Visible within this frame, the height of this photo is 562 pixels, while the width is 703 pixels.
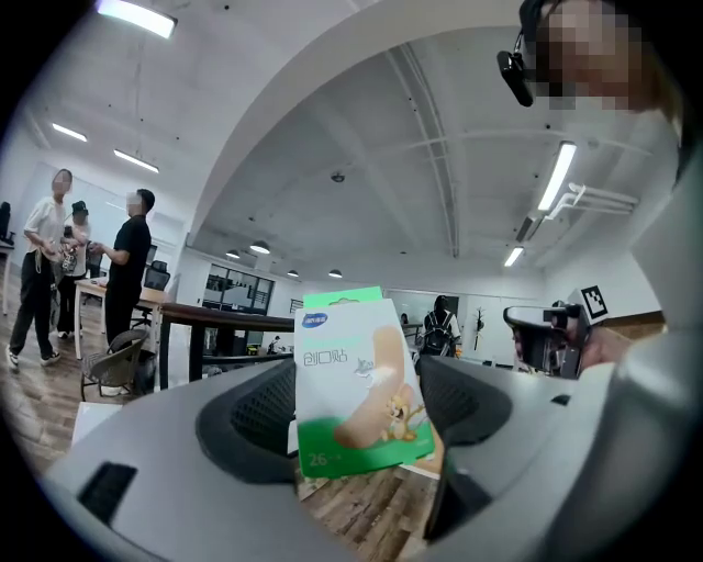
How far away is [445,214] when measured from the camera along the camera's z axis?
122.91 inches

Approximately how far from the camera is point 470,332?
4.399 metres

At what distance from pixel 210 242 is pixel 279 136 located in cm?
582.9

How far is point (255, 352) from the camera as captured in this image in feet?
24.818

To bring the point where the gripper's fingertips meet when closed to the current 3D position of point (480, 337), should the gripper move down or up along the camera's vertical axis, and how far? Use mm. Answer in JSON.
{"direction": "down", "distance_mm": 1687}

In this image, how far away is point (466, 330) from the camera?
4.485 m

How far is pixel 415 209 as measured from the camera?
353.0 cm

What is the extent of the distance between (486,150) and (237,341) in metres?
10.458

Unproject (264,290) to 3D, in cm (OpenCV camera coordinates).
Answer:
(-446.8, 49.5, 767.5)

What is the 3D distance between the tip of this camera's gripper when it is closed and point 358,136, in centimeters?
294.6

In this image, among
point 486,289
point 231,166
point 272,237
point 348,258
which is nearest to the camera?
point 231,166

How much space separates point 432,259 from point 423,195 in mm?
3009

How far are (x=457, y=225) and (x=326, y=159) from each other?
10.274 feet

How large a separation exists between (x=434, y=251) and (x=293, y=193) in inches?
190.92

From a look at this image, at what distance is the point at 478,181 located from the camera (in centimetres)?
221.5

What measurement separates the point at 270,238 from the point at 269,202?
249.9 cm

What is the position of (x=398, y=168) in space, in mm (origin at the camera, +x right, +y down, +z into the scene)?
(776, -1963, 2525)

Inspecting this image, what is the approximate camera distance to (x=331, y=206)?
3967 mm

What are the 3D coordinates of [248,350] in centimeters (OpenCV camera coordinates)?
(-539.0, 362.2, 731.7)

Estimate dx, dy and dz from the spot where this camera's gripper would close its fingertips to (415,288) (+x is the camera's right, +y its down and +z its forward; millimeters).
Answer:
(2204, 222, 5589)

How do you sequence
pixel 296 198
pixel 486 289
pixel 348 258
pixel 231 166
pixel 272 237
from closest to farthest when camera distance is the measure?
1. pixel 231 166
2. pixel 296 198
3. pixel 486 289
4. pixel 272 237
5. pixel 348 258

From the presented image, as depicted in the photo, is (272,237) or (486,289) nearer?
(486,289)

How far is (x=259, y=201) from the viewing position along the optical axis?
12.777ft

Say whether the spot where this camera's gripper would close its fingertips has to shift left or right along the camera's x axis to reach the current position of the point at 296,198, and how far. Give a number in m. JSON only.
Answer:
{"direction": "left", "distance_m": 1.431}

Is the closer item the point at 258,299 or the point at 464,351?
the point at 464,351

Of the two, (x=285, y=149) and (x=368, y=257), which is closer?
(x=285, y=149)

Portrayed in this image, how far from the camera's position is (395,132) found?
1857 millimetres
